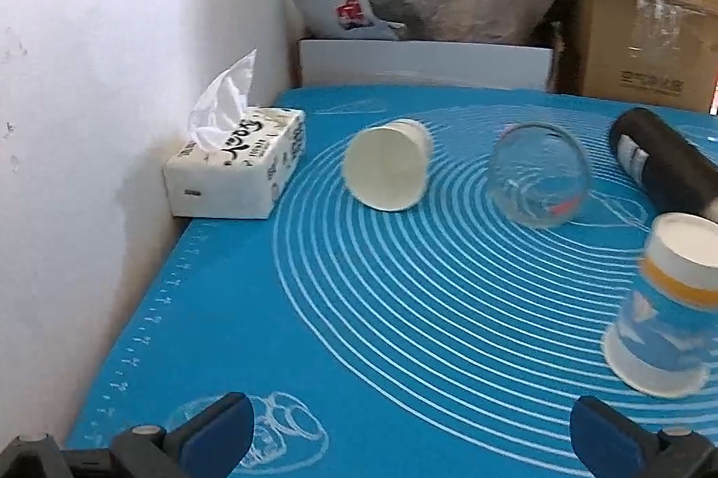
Q: Compared with 5.7 inches, is the white paper cup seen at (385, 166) narrower? (Y/N)
A: Y
Q: To place the tissue box seen at (240, 179) at the white box seen at (330, 62), would a person move it down or up in the picture?
A: up
Q: Compared with the black cylindrical bottle, is the white box seen at (330, 62) further right or left in the photo?
A: left
Q: In the wrist camera image, does the tissue box seen at (240, 179) need to be moved right or left to be at the black cylindrical bottle?
A: right
Q: Could you work out how the white paper cup seen at (385, 166) must move to reach the tissue box seen at (240, 179), in terms of the camera's left/right, up/down and forward/back? Measure in inches.
A: left: 4.4, down: 0.4 and back: 0.7
